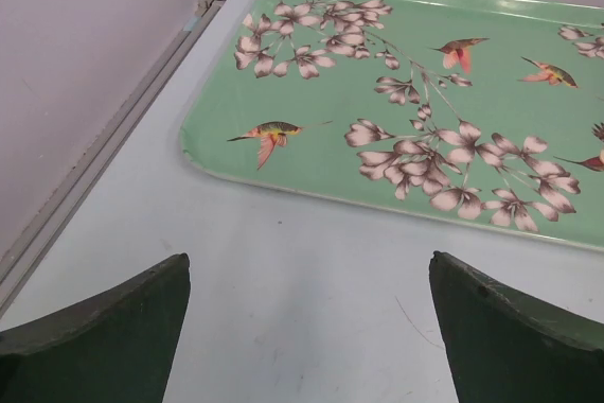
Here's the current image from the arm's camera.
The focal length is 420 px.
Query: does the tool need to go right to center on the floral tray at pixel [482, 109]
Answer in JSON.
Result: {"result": true}
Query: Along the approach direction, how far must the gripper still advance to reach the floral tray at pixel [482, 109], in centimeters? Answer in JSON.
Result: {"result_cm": 21.2}
